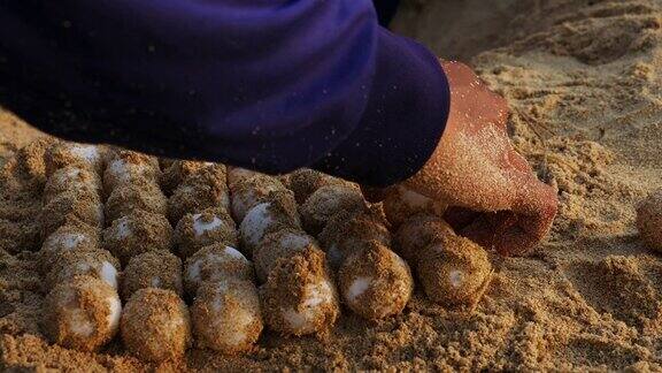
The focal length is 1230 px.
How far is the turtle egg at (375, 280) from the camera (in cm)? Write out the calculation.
Opposite edges: (375, 240), (375, 320)
Physical size ≈ 4.7 cm
Size in pixels = 320 - 240 = 80 px
Distance = focal length × physical size / size in pixels = 1230 × 4.7 / 80 = 72.3 cm
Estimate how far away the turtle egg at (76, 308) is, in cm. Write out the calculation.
Opposite edges: (41, 312), (120, 312)
Physical size ≈ 4.5 cm
Size in pixels = 120 - 41 = 79 px
Distance = focal length × physical size / size in pixels = 1230 × 4.5 / 79 = 70.1 cm
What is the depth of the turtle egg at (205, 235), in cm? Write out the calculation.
Opposite edges: (174, 239), (235, 225)
Physical size ≈ 4.0 cm
Size in pixels = √((235 - 174)² + (239 - 225)²) = 63 px
Distance = focal length × physical size / size in pixels = 1230 × 4.0 / 63 = 78.1 cm
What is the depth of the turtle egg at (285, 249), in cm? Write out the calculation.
Opposite edges: (256, 273), (314, 240)
Physical size ≈ 4.1 cm
Size in pixels = √((314 - 256)² + (273 - 240)²) = 67 px
Distance = focal length × physical size / size in pixels = 1230 × 4.1 / 67 = 75.3 cm
